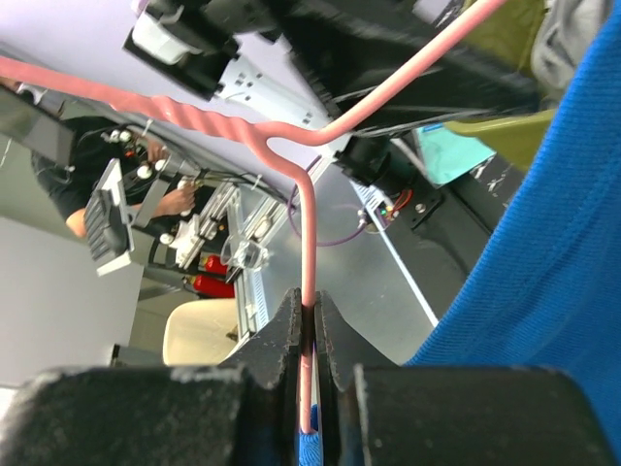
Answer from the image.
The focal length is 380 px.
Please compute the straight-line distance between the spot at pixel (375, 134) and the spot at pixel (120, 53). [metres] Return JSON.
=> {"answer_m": 0.711}
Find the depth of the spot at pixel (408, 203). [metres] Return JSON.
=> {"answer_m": 0.622}
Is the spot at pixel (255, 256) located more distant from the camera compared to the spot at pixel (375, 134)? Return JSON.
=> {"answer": true}
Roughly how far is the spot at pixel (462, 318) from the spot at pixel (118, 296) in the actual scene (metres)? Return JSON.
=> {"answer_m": 2.700}
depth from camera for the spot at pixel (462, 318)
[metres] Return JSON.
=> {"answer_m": 0.134}
